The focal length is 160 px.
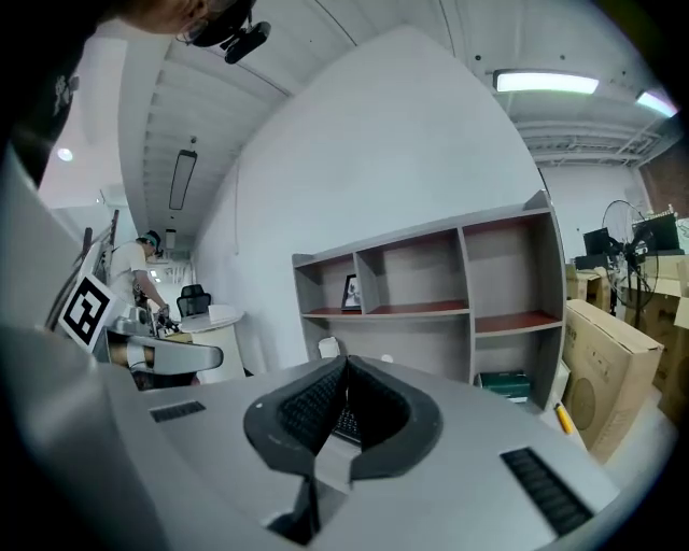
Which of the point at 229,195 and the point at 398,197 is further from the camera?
the point at 229,195

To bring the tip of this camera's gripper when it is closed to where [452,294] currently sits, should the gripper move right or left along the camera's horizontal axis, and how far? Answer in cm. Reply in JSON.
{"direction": "right", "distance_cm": 34.6}

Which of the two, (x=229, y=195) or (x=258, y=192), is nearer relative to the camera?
(x=258, y=192)

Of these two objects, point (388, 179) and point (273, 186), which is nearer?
point (388, 179)

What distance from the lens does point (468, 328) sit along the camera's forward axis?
1.195 ft

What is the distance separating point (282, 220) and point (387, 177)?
0.661 meters

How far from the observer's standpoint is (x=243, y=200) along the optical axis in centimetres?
126.6

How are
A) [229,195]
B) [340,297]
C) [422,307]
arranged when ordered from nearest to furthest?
[422,307], [340,297], [229,195]

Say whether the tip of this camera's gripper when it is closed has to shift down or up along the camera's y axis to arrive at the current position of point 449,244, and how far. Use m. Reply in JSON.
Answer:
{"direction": "up", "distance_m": 0.153}

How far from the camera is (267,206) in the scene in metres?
1.026

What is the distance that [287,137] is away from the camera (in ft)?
2.963

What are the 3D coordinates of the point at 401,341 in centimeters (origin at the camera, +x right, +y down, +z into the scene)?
(20.4, 24.8, 57.1)

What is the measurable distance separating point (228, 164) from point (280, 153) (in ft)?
4.334

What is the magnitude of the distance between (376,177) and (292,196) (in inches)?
20.79

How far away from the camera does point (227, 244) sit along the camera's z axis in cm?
151.1

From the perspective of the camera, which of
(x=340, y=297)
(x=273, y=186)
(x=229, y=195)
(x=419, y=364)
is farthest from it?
(x=229, y=195)

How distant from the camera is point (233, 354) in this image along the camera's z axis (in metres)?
0.909

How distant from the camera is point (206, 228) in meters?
2.175

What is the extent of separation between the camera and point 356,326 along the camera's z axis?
0.677 m

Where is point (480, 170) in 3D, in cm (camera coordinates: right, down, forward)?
(44.0, -34.7, 38.7)

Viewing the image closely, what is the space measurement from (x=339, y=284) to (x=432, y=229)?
443 mm

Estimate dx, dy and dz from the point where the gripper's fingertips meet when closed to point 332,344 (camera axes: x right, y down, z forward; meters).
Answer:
(-0.058, 0.252, 0.579)

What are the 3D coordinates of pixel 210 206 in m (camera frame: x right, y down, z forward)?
(-2.204, -1.134, 2.050)

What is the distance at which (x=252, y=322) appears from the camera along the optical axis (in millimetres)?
1245

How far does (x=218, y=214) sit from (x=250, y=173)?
1010 millimetres

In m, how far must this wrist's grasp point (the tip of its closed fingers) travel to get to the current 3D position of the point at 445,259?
0.502

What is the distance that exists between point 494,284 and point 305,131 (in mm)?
1247
